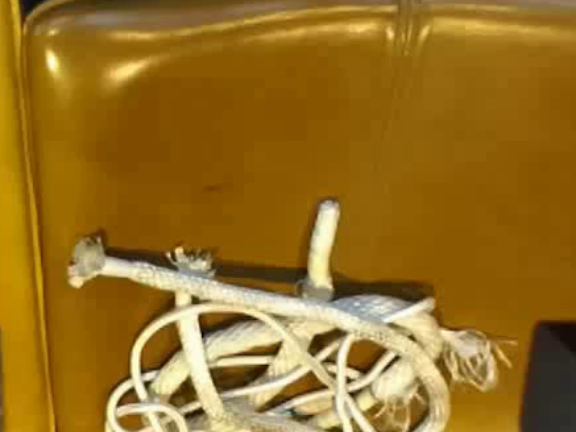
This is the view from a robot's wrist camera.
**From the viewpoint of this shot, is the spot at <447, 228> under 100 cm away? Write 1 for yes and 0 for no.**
1

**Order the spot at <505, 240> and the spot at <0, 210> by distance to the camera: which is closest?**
spot at <0, 210>

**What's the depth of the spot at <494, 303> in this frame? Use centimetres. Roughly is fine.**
72

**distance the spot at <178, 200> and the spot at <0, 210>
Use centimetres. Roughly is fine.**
11

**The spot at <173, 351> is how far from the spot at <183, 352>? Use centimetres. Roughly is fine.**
1

